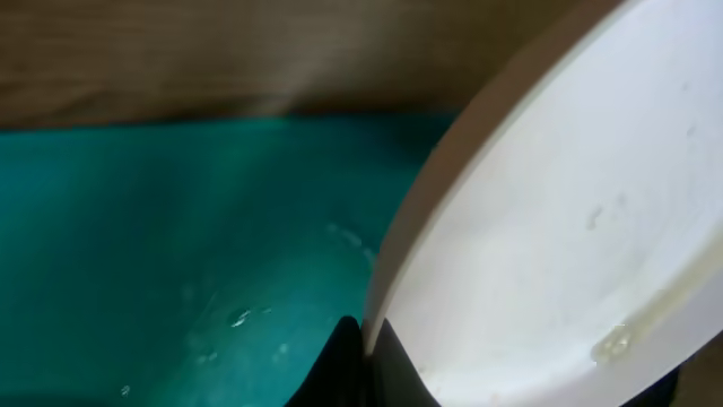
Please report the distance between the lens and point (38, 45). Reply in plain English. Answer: Its depth is about 183 millimetres.
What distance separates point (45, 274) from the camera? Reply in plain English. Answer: I'd say 202 millimetres.
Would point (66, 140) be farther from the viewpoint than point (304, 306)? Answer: No
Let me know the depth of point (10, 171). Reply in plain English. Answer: Around 189 millimetres.
